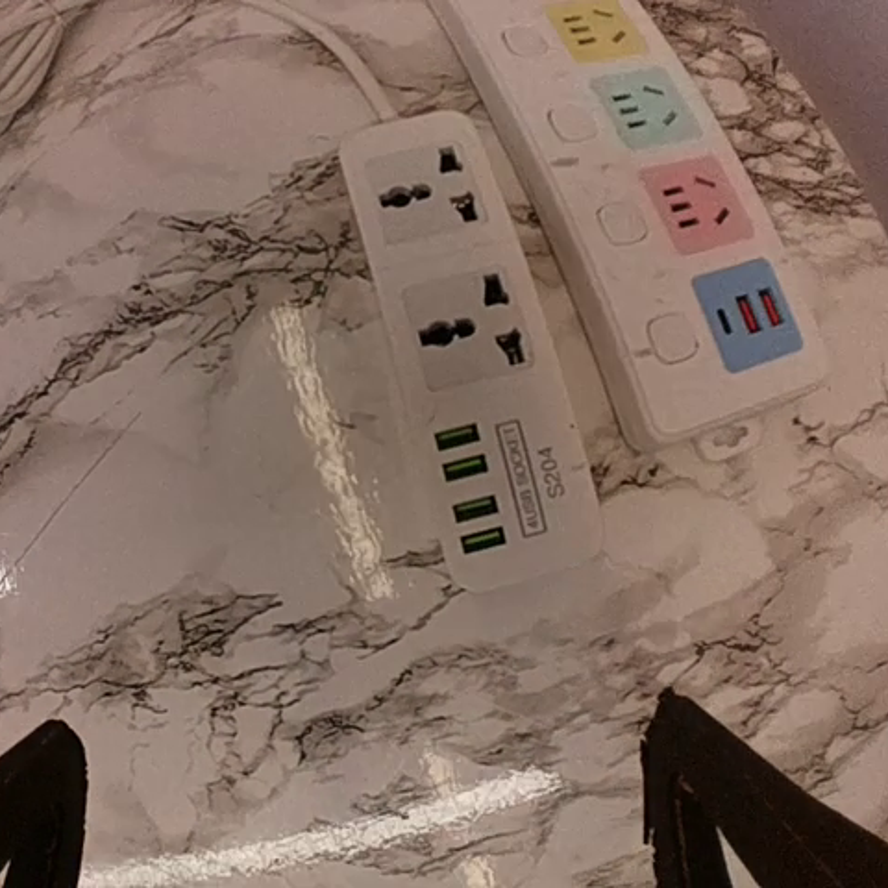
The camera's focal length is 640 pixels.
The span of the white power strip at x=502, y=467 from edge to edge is 4.8 cm.
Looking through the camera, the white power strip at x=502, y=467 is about 18.5 cm away.
